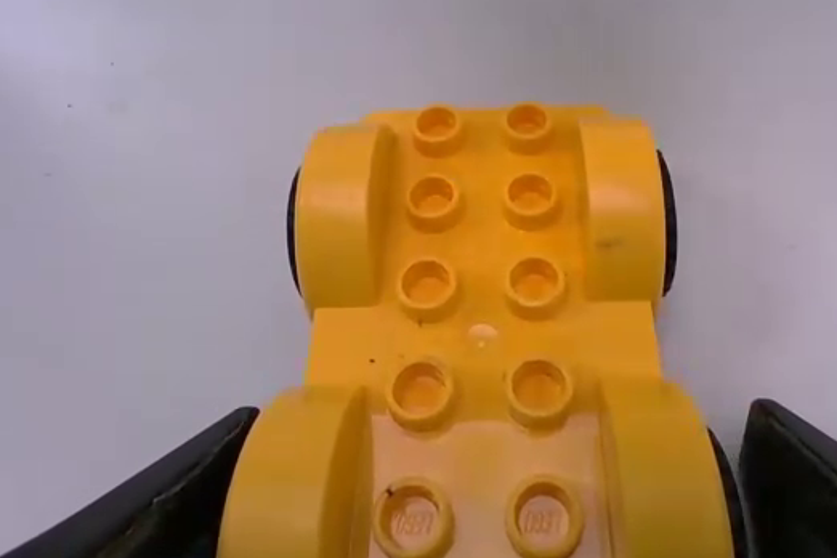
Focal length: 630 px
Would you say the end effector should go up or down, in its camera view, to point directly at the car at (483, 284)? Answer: Up.
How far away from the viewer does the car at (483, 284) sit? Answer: 3.7 inches.
